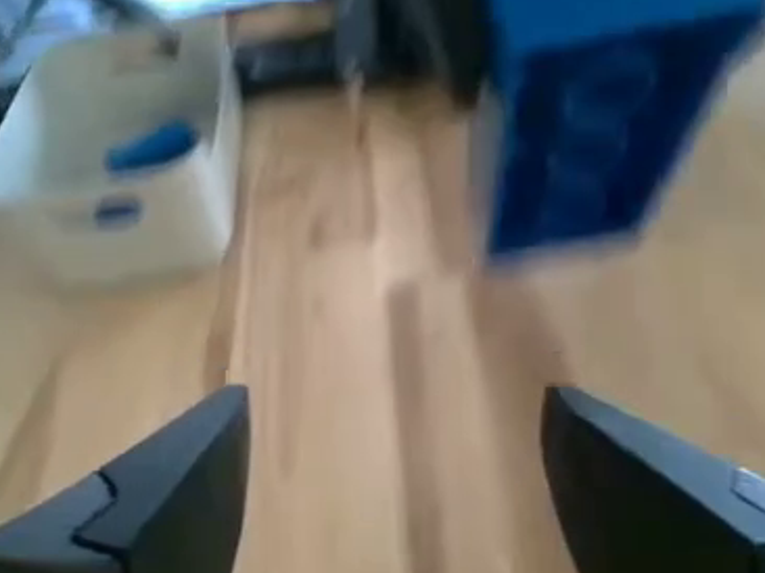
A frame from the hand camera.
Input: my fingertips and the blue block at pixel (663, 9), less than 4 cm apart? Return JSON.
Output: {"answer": false}
